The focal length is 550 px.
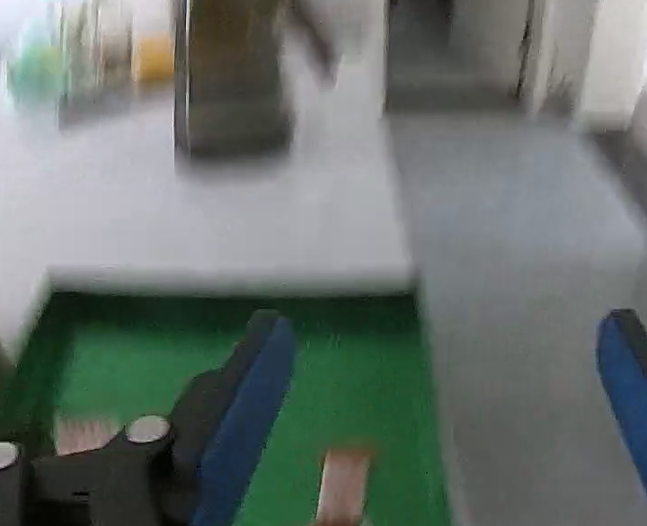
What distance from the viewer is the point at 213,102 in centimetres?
54.1

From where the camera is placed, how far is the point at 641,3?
1762 millimetres

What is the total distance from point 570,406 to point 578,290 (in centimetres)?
40.1

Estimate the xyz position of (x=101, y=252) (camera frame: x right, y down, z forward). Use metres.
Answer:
(-0.210, -0.003, 0.493)

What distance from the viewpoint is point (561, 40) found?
2.068 metres

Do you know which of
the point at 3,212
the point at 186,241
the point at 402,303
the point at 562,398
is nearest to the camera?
the point at 402,303

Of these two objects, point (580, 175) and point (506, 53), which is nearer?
point (580, 175)

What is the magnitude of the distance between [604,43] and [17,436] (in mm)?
2293

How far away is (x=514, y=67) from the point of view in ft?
7.767

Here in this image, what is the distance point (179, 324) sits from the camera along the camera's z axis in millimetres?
420

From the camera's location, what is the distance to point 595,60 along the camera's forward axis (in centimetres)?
195.4

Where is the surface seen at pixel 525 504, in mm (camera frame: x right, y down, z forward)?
(384, 517, 1015)

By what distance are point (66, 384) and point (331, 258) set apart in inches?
9.59

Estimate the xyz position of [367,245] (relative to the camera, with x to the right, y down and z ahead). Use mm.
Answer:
(38, -16, 479)

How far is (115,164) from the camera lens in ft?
1.981

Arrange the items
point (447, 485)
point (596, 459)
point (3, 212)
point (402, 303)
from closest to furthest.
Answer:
point (447, 485) < point (402, 303) < point (3, 212) < point (596, 459)

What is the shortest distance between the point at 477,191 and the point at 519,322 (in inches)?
23.57

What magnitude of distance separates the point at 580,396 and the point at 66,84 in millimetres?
1231

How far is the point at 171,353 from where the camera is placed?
398 mm

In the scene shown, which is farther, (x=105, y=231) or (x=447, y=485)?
(x=105, y=231)

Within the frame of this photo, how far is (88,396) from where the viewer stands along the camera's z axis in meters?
0.371

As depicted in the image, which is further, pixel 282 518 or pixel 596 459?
pixel 596 459

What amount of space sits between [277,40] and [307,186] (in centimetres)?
15.4
